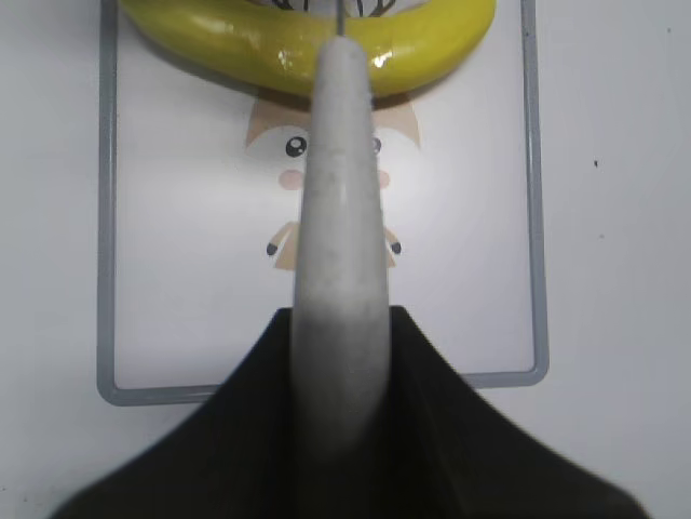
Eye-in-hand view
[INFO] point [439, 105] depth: 0.274 m
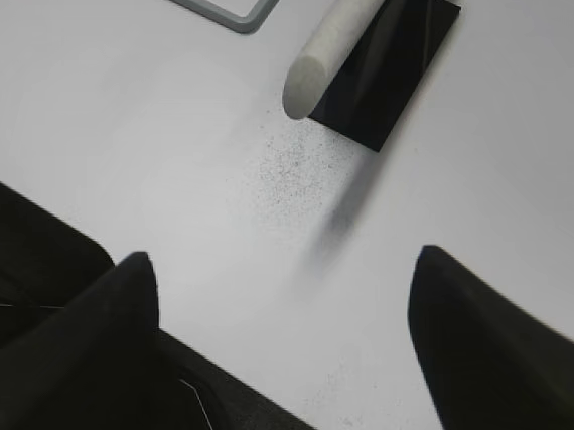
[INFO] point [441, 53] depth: 0.396 m
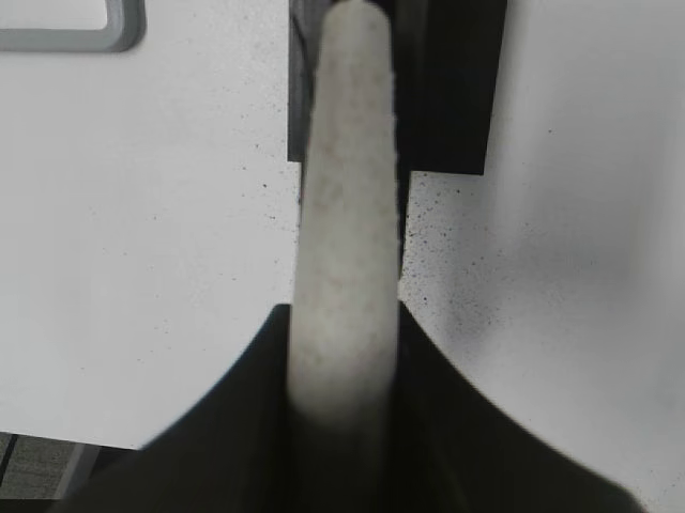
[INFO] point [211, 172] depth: 0.227 m
